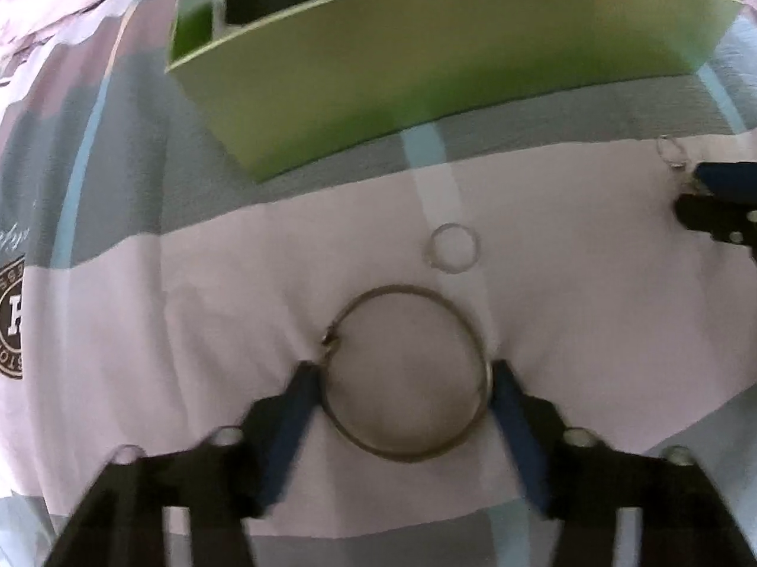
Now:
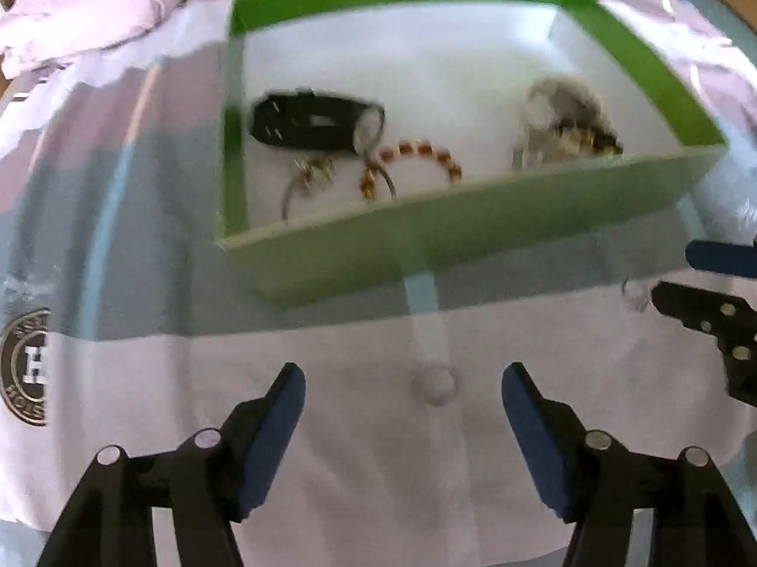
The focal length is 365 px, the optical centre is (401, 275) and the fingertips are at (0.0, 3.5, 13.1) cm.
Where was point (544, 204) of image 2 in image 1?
[554, 30]
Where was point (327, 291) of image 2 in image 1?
[313, 154]
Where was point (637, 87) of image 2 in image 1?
out of view
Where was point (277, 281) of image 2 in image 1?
[251, 139]
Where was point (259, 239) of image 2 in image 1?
[213, 47]
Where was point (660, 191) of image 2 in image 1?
[679, 51]
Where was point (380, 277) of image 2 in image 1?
[374, 133]
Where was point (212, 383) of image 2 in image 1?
[185, 280]
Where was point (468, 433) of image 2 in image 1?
[493, 306]
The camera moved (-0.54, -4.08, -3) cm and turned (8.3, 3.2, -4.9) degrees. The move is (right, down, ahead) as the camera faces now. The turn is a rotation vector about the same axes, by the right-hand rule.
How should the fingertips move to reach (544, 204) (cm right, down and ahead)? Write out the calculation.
In image 1: (554, 30)
Lens distortion: too large to triangulate
Estimated depth: about 14.8 cm
Right of the camera: about 6.2 cm
Down from the camera: about -3.1 cm
From the fingertips = (right, down, depth) - fingertips = (6.2, -3.1, 14.8) - (0.0, 3.5, 13.1) = (6.2, -6.6, 1.7) cm
Between the fingers? no
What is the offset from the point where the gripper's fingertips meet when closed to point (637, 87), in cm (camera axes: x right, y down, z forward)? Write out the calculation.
In image 1: out of view, so can't triangulate
Estimated depth: about 20.7 cm
Right of the camera: about 18.0 cm
Down from the camera: about -14.3 cm
From the fingertips = (right, down, depth) - fingertips = (18.0, -14.3, 20.7) - (0.0, 3.5, 13.1) = (18.0, -17.8, 7.6) cm
Between the fingers? no
